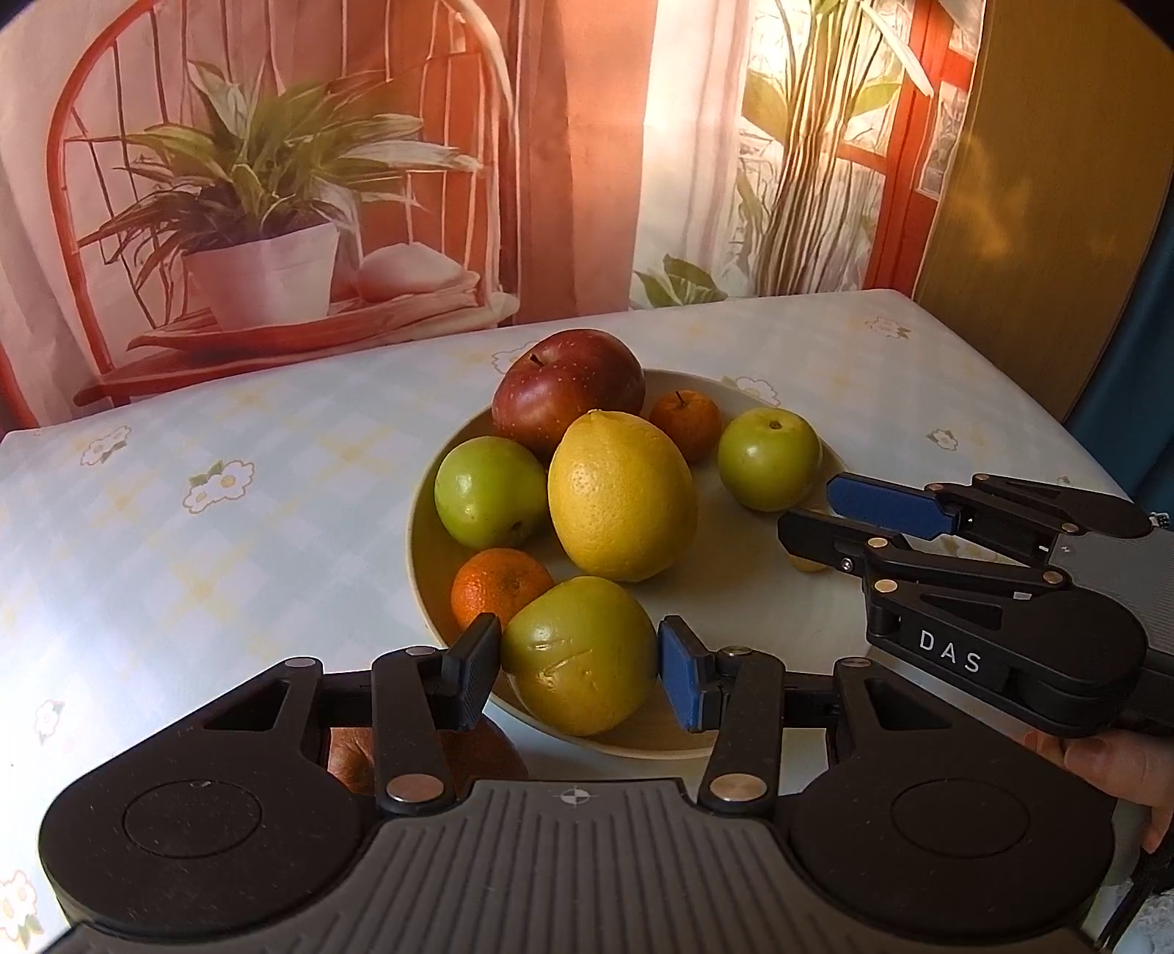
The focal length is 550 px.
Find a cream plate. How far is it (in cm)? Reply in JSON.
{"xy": [734, 588], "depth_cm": 21.8}
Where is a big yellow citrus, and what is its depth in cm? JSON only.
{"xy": [621, 496], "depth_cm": 18.3}
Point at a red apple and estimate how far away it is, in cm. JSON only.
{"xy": [566, 390], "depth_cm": 21.7}
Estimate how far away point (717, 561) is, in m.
0.227
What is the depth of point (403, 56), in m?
0.283
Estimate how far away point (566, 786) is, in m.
0.061
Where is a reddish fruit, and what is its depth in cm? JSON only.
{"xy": [470, 756], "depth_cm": 12.0}
